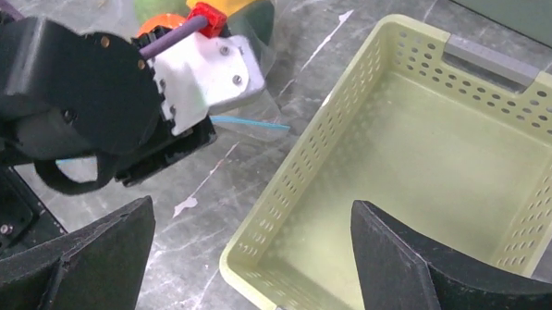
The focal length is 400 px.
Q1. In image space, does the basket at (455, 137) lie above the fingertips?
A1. Yes.

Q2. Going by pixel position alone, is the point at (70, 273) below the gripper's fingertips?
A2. Yes.

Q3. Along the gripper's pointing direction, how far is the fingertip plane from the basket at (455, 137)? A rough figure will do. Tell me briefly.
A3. Looking down the gripper's axis, the fingertips are behind the basket at (455, 137) by 20 centimeters.

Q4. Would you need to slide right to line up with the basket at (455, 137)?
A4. Yes.

